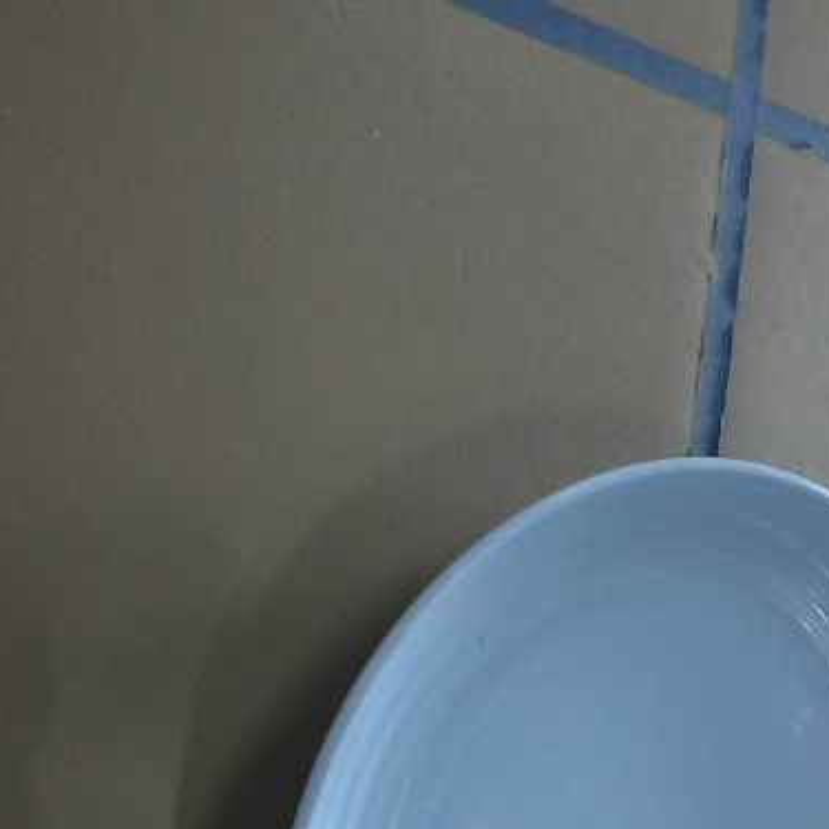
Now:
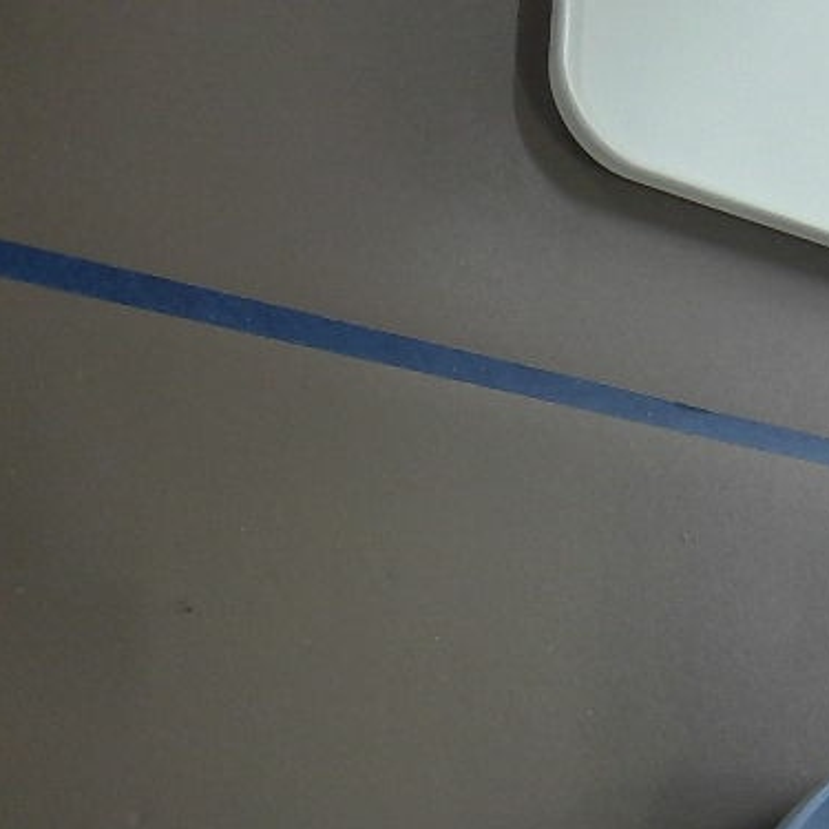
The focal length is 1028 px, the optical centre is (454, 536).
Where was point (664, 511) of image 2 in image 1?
[346, 92]
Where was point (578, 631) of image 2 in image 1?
[174, 246]
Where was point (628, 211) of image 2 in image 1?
out of view
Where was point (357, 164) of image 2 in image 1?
out of view
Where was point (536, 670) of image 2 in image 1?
[92, 295]
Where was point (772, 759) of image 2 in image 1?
[489, 481]
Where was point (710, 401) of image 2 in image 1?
out of view
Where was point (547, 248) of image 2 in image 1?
out of view
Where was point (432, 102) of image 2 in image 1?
out of view
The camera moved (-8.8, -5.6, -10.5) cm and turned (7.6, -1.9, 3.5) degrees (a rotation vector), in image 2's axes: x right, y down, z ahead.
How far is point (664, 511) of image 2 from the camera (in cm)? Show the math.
In image 1: (346, 92)
Lens distortion: small
With the camera's turn undone = (346, 92) rotated by (-7.6, 1.9, -3.5) degrees = (363, 253)
Parallax in x = 363 - 664 = -301 px
Pixels from centre = 363 - 454 = -91 px
Depth = (focal length * move right - pixels from centre * move ahead) / parallax = (1028 * (-8.8) - (-91) * (-10.5)) / (-301) = (-9046.4 - 955.5) / (-301) = -10001.9 / (-301) = 33.2 cm
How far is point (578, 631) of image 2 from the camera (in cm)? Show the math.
In image 1: (174, 246)
Lens distortion: small
With the camera's turn undone = (174, 246) rotated by (-7.6, 1.9, -3.5) degrees = (205, 406)
Parallax in x = 205 - 578 = -373 px
Pixels from centre = 205 - 454 = -249 px
Depth = (focal length * move right - pixels from centre * move ahead) / parallax = (1028 * (-8.8) - (-249) * (-10.5)) / (-373) = (-9046.4 - 2614.5) / (-373) = -11660.9 / (-373) = 31.3 cm
